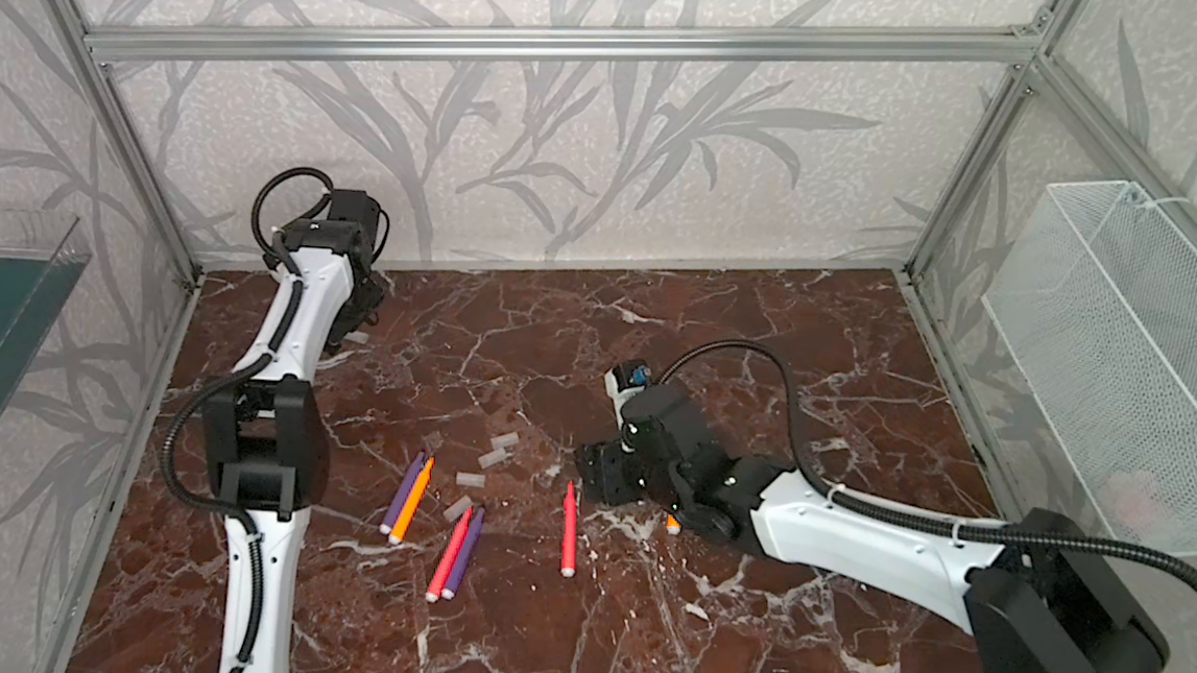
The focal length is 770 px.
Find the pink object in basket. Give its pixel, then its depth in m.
(1135, 512), 0.738 m
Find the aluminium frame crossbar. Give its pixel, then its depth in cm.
(995, 47), 96.9 cm
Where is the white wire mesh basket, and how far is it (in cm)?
(1195, 416), 62.5 cm
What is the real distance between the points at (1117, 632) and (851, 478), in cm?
53.5
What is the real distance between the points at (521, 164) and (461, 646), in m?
0.663
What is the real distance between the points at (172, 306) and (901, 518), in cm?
110.8
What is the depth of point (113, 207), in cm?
107.4
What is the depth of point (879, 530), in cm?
53.9
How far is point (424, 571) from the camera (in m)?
0.919
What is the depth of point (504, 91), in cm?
104.2
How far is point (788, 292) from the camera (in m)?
1.210
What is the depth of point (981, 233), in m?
1.135
